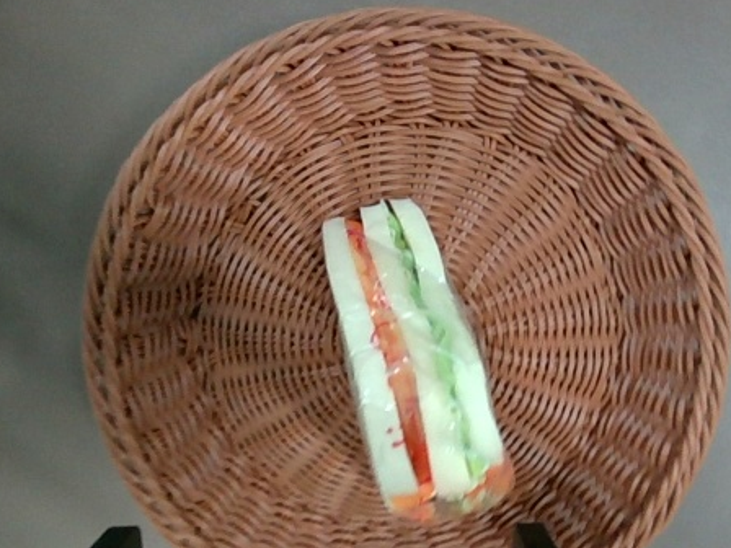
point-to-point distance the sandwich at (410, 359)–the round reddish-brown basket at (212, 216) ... 13.8 cm.
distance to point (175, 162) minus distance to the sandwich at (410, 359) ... 5.0 cm.
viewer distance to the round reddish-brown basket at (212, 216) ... 32.1 cm.
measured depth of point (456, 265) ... 31.5 cm.
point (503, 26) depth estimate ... 26.7 cm.
